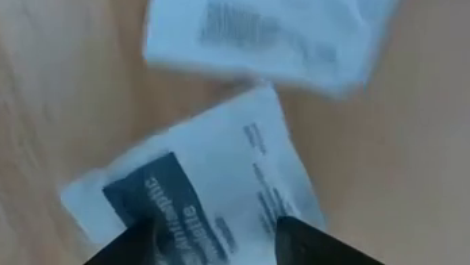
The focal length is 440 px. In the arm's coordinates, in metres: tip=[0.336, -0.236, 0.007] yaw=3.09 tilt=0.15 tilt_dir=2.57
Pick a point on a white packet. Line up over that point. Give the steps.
White packet: at (212, 177)
Going straight down, the gripper lands at: (212, 232)
Error right in the picture ~ -0.001 m
Error up in the picture ~ 0.015 m
Picture right, in the arm's axes = (cos(yaw), sin(yaw)) = (cos(3.09), sin(3.09)) = (-0.999, 0.052)
Picture up, in the arm's axes = (-sin(yaw), cos(yaw)) = (-0.052, -0.999)
Move = error right * picture right + error up * picture up = -0.001 * (-0.999, 0.052) + 0.015 * (-0.052, -0.999) = (0.000, -0.015) m
New position = tip + move = (0.336, -0.236) + (0.000, -0.015) = (0.336, -0.251) m
Length of the move = sqrt(0.000**2 + (-0.015)**2) = 0.015 m
Lined up to begin with (within 0.02 m)? 0.015 < 0.02, so yes
